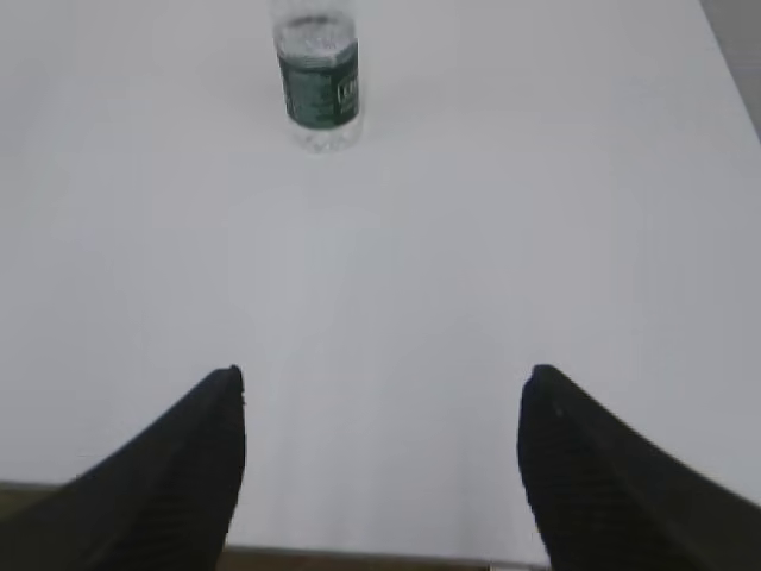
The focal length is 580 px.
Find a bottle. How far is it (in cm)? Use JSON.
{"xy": [315, 30], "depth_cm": 39.2}
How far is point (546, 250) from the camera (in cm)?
42.3
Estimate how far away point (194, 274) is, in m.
0.409
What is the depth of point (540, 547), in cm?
30.7
